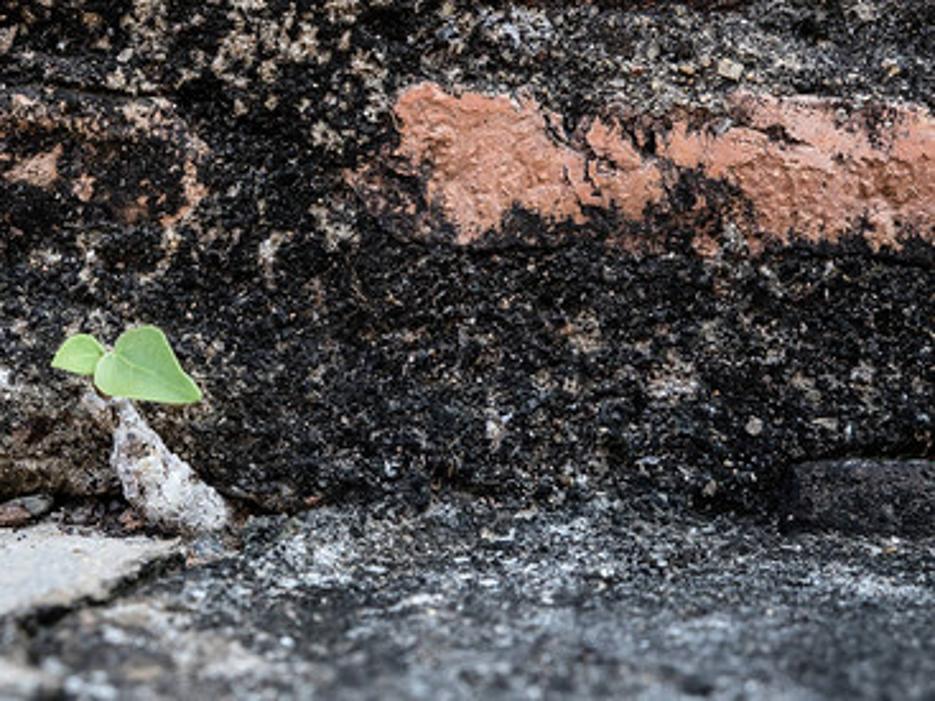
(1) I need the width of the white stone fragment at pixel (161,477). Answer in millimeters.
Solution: about 19 mm
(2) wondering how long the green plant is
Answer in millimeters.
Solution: about 40 mm
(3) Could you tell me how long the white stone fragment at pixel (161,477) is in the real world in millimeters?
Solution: about 47 mm
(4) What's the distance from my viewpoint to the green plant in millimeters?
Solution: about 417 mm
